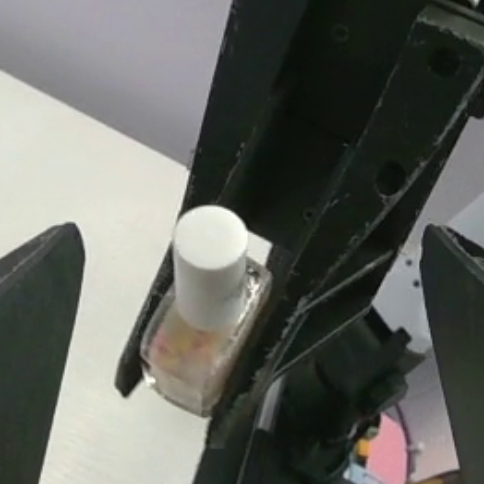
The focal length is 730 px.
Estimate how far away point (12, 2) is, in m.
0.849
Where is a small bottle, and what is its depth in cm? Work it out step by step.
Position in the image: (205, 316)
Opposite edges: (164, 297), (251, 323)
Size in the image = √((251 - 164)² + (323 - 297)²) = 91 px
Real size ≈ 2.1 cm
Depth = focal length × real size / size in the image = 730 × 2.1 / 91 = 16.8 cm
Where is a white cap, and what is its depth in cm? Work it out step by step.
Position in the image: (209, 246)
Opposite edges: (174, 267), (244, 267)
Size in the image = 244 - 174 = 70 px
Real size ≈ 1.5 cm
Depth = focal length × real size / size in the image = 730 × 1.5 / 70 = 15.6 cm
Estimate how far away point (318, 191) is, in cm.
22.1
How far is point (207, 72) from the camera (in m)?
0.842
